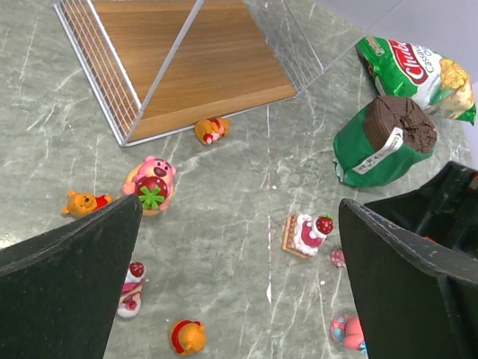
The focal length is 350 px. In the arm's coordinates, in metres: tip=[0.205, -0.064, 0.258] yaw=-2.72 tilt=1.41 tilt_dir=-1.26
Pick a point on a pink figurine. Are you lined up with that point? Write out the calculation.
Pink figurine: at (130, 299)
Spot straight below the gripper: (107, 283)
Gap right in the picture ≈ 0.015 m
Gap up in the picture ≈ -0.016 m
Picture right, in the arm's axes = (cos(yaw), sin(yaw)) = (cos(-2.72), sin(-2.72)) = (-0.912, -0.409)
Picture up, in the arm's axes = (-sin(yaw), cos(yaw)) = (0.409, -0.912)
Move = gap right × picture right + gap up × picture up = 0.015 × (-0.912, -0.409) + (-0.016) × (0.409, -0.912) = (-0.020, 0.008) m
Goal = tip + move = (0.205, -0.064) + (-0.020, 0.008) = (0.185, -0.056) m
Distance to move = √((-0.020)² + 0.008²) = 0.022 m
Lined up (within 0.02 m)? 0.022 ≥ 0.02, so no
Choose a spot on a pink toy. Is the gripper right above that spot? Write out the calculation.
Pink toy: at (346, 330)
Spot straight below the gripper: (107, 283)
Gap right in the picture ≈ 0.289 m
Gap up in the picture ≈ -0.033 m
Picture right, in the arm's axes = (cos(yaw), sin(yaw)) = (cos(-2.72), sin(-2.72)) = (-0.912, -0.409)
Picture up, in the arm's axes = (-sin(yaw), cos(yaw)) = (0.409, -0.912)
Move = gap right × picture right + gap up × picture up = 0.289 × (-0.912, -0.409) + (-0.033) × (0.409, -0.912) = (-0.277, -0.088) m
Goal = tip + move = (0.205, -0.064) + (-0.277, -0.088) = (-0.072, -0.152) m
Distance to move = √((-0.277)² + (-0.088)²) = 0.291 m
Lined up (within 0.02 m)? 0.291 ≥ 0.02, so no
